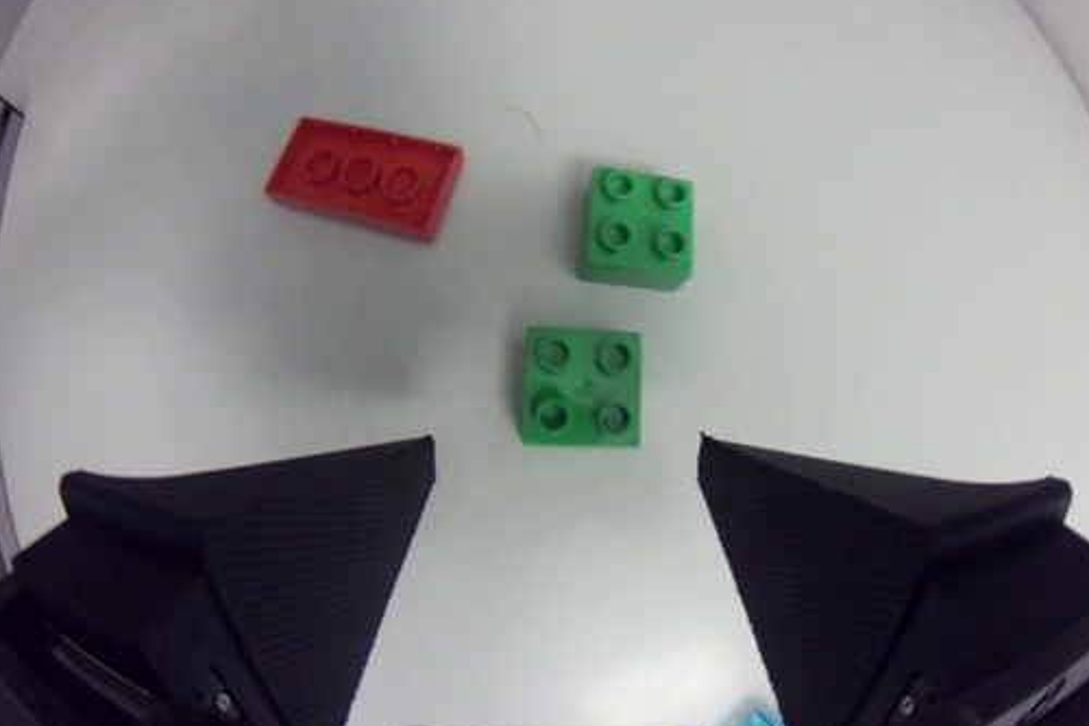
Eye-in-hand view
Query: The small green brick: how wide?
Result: 3.1 cm
